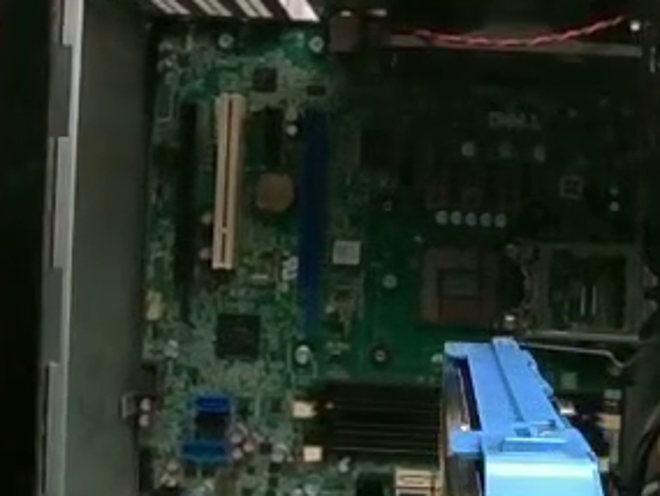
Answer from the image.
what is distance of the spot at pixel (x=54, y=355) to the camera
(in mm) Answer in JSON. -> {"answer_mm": 323}
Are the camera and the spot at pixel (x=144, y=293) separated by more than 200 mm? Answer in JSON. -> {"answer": true}
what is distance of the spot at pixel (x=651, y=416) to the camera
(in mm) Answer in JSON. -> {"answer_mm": 444}
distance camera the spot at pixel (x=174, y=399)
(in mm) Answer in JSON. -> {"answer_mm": 476}
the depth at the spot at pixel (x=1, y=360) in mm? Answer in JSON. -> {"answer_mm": 321}
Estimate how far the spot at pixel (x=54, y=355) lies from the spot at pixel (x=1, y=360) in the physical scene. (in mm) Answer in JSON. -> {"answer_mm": 16}
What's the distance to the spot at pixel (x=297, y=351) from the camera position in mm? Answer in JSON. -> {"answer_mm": 466}
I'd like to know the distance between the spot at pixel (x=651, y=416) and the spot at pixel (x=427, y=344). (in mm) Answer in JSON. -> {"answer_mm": 118}
